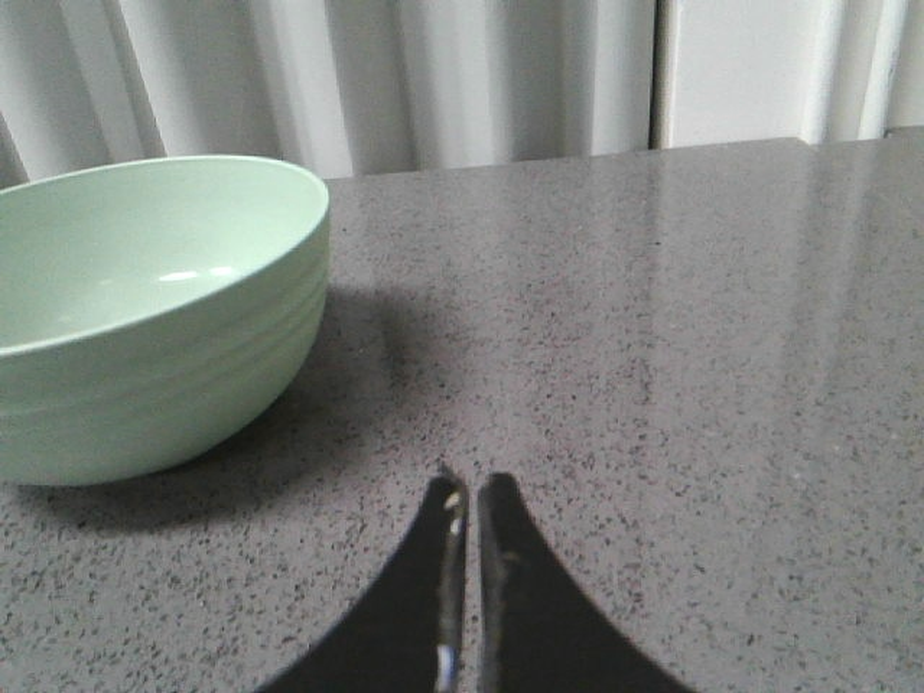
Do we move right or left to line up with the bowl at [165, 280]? left
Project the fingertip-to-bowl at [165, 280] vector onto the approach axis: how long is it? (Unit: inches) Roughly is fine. 11
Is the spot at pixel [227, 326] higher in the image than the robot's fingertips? yes
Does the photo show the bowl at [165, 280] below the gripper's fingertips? no
